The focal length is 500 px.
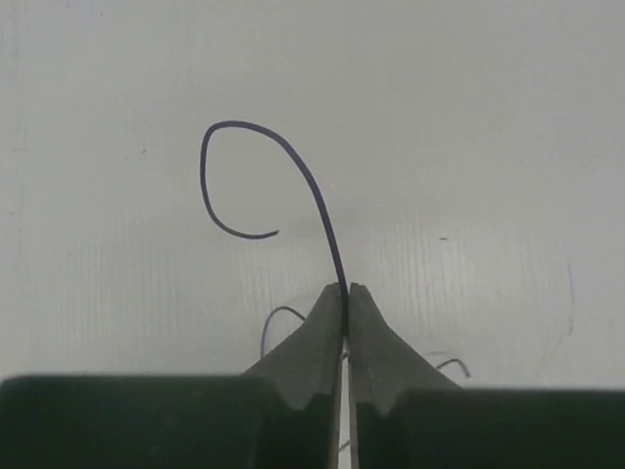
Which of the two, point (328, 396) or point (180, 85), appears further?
point (180, 85)

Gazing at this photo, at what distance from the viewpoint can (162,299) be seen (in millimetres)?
353

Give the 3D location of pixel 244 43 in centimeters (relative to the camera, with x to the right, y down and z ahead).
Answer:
(-4.9, -14.1, 37.0)

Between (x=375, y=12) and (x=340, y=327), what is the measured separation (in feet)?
1.067

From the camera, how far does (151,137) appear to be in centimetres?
36.5

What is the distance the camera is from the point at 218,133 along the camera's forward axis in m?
0.363

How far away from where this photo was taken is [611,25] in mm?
363

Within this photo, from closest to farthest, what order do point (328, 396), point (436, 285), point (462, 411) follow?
point (462, 411) → point (328, 396) → point (436, 285)

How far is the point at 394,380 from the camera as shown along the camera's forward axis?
0.252 ft

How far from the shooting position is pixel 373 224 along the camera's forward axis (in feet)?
1.152

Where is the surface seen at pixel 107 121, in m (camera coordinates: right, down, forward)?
(-0.147, -0.082, 0.368)

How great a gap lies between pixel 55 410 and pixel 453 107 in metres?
0.363

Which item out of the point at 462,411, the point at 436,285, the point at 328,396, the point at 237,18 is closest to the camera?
the point at 462,411

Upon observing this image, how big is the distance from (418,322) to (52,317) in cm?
25.6

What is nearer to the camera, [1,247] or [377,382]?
[377,382]

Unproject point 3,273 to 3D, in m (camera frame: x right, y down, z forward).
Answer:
(-0.215, 0.027, 0.360)

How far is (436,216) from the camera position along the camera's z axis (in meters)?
0.350

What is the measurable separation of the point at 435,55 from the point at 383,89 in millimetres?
48

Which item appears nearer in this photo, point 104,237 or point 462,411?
point 462,411

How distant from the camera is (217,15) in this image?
37.3 centimetres

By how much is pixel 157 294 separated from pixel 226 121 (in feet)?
0.435

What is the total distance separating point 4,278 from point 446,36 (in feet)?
1.195

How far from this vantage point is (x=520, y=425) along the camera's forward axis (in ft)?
0.102
